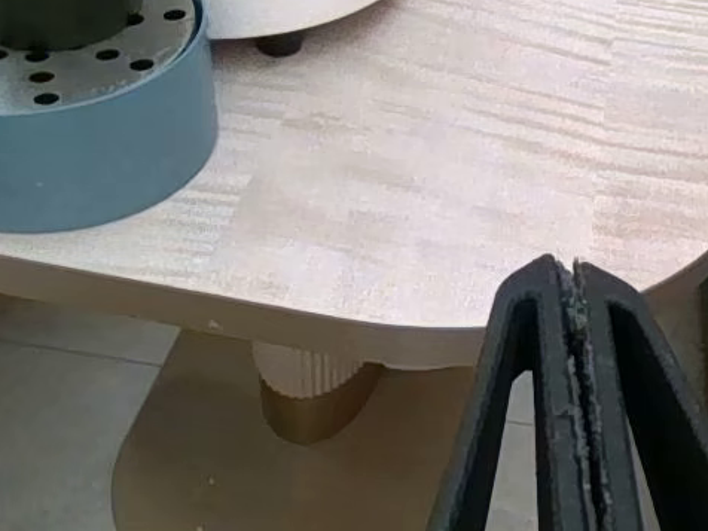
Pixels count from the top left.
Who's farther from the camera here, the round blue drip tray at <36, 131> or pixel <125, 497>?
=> Pixel <125, 497>.
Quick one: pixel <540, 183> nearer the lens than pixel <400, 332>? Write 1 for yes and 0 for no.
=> 0
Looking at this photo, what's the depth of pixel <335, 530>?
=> 1074 millimetres.
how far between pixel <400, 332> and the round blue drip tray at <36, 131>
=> 129 millimetres.
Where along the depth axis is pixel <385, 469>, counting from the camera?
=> 1131 millimetres.
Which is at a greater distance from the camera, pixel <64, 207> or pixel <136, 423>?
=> Pixel <136, 423>.
